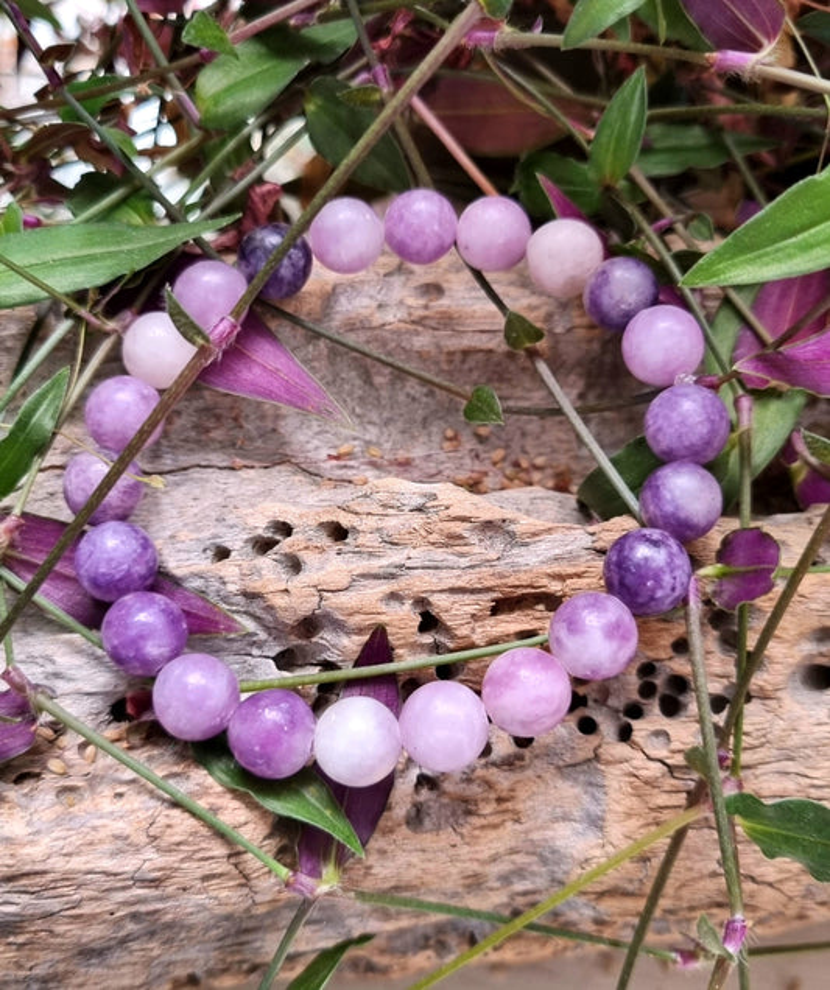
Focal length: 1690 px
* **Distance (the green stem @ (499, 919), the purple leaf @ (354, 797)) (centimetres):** 1.8
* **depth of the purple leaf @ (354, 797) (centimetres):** 15.9
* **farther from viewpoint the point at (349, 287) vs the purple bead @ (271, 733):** point at (349, 287)
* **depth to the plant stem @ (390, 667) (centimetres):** 15.4
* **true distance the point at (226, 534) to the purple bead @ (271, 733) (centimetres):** 2.1
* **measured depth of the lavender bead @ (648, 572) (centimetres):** 15.1
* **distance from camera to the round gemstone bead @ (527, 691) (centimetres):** 15.3
